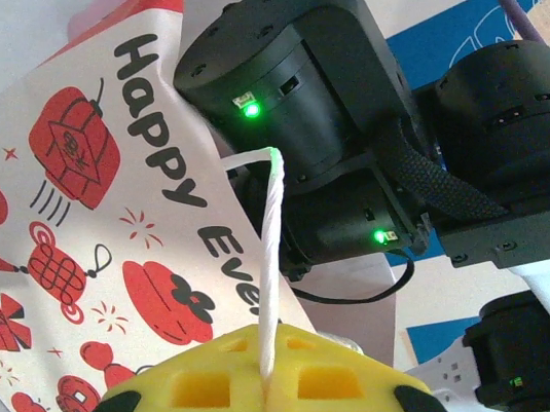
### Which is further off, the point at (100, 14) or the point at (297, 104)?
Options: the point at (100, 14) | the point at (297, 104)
the point at (100, 14)

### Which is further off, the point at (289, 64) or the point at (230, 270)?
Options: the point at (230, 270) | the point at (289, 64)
the point at (230, 270)

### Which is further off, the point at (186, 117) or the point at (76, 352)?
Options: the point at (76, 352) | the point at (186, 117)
the point at (76, 352)

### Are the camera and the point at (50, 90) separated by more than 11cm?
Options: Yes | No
Yes

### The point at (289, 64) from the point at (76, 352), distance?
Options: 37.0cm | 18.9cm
18.9cm

